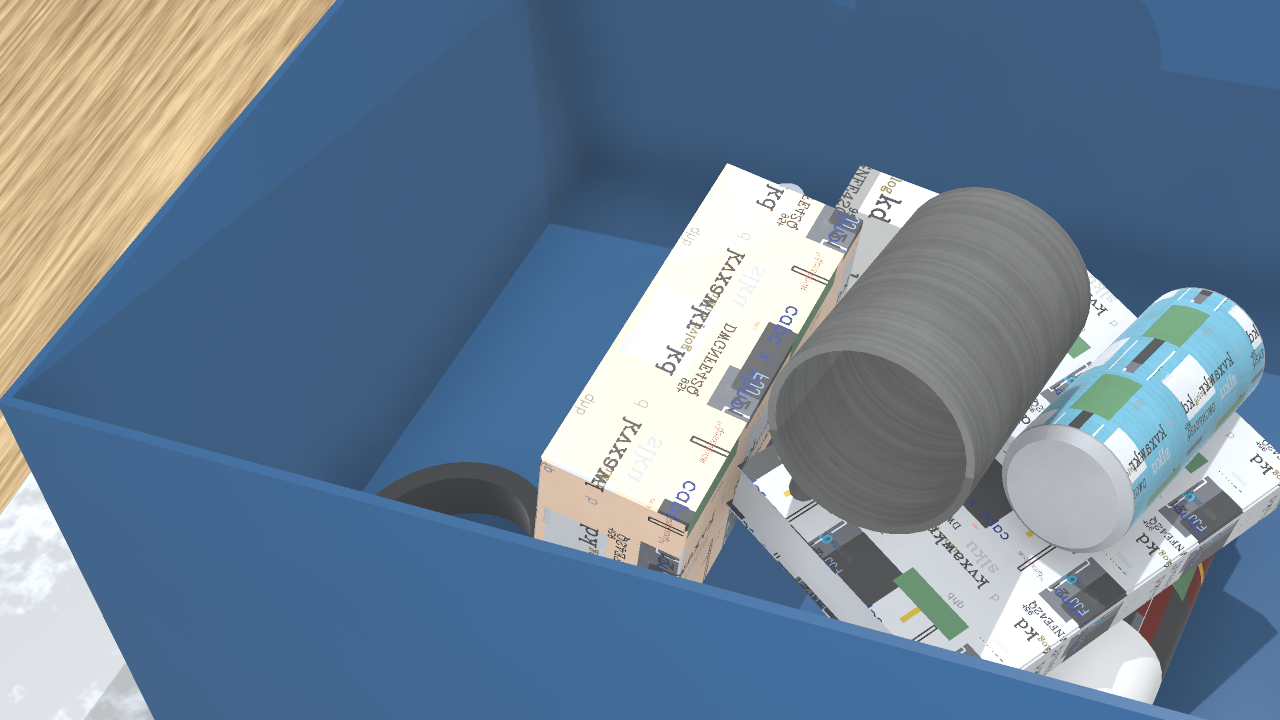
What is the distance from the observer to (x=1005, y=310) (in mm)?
875

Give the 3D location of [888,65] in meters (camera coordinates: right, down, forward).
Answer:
(0.115, -0.136, 1.164)

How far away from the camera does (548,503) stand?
3.086 ft

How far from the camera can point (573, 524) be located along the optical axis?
0.943m

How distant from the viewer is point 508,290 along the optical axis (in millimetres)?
1249

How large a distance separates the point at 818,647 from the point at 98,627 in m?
0.456

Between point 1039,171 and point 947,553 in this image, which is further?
point 1039,171

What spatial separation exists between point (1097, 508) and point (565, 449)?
19.5cm

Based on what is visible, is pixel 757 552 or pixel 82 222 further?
pixel 82 222

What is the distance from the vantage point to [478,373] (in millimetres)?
1210

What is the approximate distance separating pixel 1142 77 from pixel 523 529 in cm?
33.9

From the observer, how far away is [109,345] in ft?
3.192

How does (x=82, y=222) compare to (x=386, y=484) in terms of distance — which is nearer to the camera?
(x=386, y=484)

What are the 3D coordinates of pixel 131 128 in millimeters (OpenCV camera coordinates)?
(-495, -225, 2450)

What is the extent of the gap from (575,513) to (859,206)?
0.258 meters

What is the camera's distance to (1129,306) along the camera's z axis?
3.838 ft

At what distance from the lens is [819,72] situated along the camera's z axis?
1.187 metres
